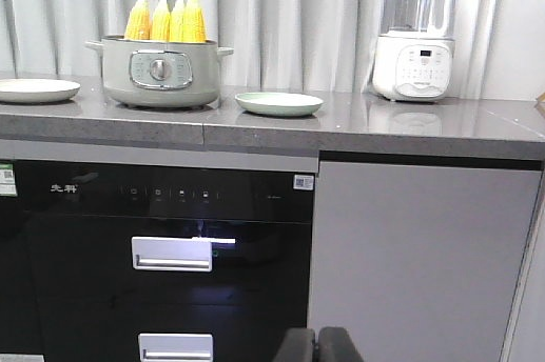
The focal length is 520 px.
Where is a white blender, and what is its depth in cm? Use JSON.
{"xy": [415, 42], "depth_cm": 137.1}
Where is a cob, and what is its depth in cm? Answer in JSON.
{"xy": [139, 18], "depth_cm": 115.7}
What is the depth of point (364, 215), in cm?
109.5
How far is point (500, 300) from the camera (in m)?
1.192
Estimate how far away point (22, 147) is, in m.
1.015
